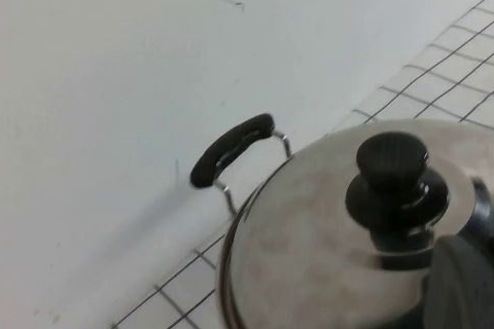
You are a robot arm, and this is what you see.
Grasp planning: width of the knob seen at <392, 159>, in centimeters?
roughly 3.6 cm
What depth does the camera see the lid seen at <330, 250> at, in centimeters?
roughly 34.4 cm
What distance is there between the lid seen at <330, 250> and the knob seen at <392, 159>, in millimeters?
roughly 61 mm
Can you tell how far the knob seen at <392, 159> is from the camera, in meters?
roughly 0.330 m
